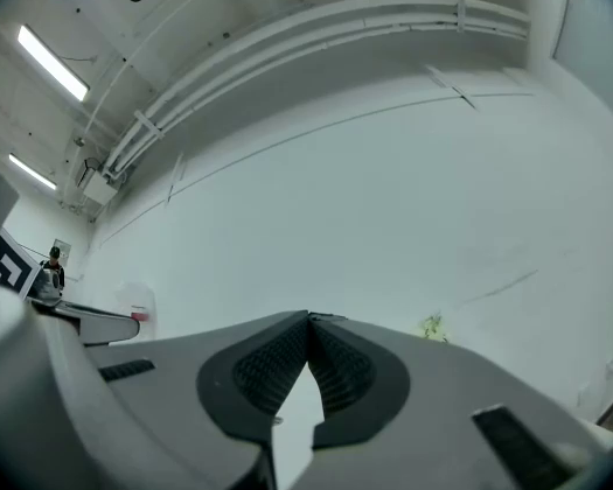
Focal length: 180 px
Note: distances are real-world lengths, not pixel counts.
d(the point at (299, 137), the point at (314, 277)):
91.8 centimetres.
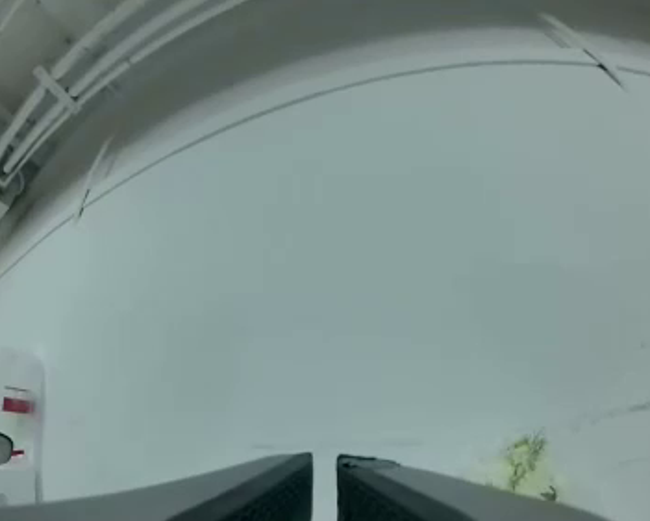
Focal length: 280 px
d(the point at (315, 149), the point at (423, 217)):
42.4 centimetres.
